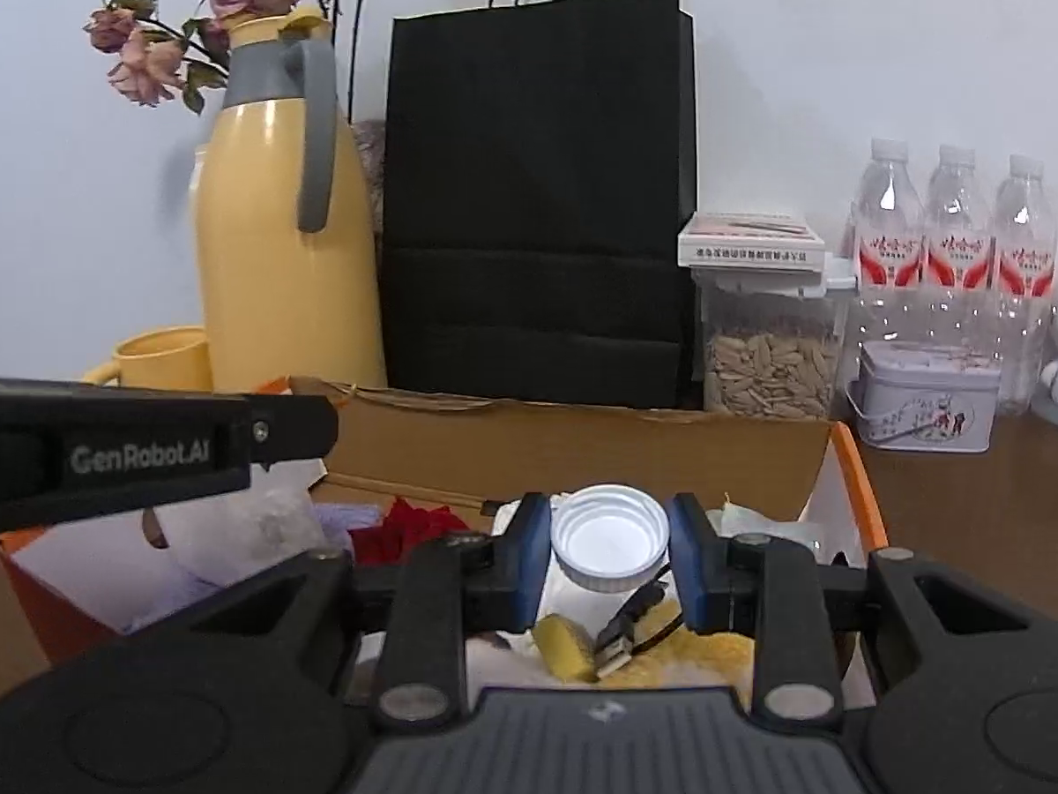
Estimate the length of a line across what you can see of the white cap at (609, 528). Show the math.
Physical size ≈ 2.4 cm
Endpoints: (609, 484), (609, 594)
Apparent size = 594 - 484 = 110 px
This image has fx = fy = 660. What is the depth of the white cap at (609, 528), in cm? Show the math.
Distance from the camera = focal length * physical size / apparent size = 660 * 2.4 / 110 = 14.4 cm
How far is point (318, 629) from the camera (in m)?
0.07
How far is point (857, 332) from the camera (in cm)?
51.2
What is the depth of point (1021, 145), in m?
0.49
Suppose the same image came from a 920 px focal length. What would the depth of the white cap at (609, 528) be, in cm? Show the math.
Distance from the camera = focal length * physical size / apparent size = 920 * 2.4 / 110 = 20.1 cm
